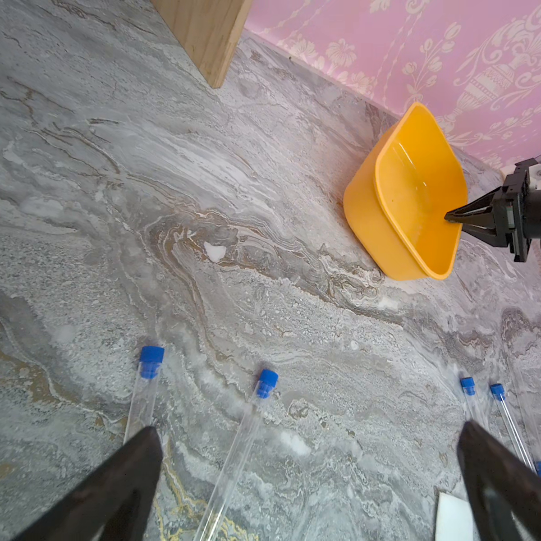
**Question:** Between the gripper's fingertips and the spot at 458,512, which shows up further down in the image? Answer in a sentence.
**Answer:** In the image, the spot at 458,512 appears further down.

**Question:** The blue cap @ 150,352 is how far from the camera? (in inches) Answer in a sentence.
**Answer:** Measured from the camera, the blue cap @ 150,352 is 8.8 inches away.

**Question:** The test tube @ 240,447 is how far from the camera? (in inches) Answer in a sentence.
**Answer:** Measured from the camera, the test tube @ 240,447 is 9.5 inches away.

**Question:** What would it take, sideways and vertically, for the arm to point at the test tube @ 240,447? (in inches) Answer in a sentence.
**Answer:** The horizontal and vertical correction to target the test tube @ 240,447 is 2.2 inches left and 5.5 inches down.

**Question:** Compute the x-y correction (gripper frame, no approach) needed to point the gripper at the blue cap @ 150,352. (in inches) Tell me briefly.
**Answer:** Move the gripper 4.6 inches left and 2.6 inches down.

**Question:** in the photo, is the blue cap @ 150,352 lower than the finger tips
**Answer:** No.

